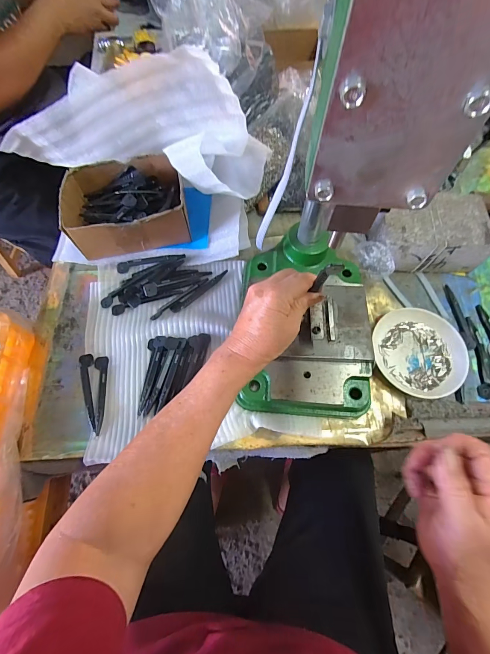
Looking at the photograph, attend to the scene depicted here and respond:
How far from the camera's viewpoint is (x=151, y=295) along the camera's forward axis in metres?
0.446

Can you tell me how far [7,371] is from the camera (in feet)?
1.291

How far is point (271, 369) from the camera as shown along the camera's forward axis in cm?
38.3

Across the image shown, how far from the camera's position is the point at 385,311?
0.447 m

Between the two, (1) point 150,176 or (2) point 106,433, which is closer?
(2) point 106,433

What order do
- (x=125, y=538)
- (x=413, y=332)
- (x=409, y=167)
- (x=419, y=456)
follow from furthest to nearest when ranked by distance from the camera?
(x=413, y=332)
(x=419, y=456)
(x=125, y=538)
(x=409, y=167)

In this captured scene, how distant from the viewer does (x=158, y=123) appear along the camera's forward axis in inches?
17.17

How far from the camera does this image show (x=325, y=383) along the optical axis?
1.220 feet

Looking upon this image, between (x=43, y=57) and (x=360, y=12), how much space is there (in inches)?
25.14

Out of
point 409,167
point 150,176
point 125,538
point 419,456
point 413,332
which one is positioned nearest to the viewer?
point 409,167

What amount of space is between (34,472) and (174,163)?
1.355 feet

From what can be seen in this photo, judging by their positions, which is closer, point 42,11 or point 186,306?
point 186,306

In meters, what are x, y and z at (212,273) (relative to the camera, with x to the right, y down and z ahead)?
(-0.047, -0.077, 0.471)

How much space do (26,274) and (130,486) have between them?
42.45 inches

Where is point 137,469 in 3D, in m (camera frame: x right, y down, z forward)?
(-0.083, 0.110, 0.250)

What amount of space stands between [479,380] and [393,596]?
15.91 inches

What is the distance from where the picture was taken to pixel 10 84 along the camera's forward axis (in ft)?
1.687

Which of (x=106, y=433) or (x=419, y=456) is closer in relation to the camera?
(x=419, y=456)

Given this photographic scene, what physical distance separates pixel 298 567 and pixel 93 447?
28.1 centimetres

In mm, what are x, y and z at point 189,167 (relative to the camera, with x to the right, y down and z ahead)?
(-72, -206, 418)

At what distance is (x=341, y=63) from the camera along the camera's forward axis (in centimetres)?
13.7

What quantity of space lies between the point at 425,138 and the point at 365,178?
0.112ft

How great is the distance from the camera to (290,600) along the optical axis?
14.64 inches
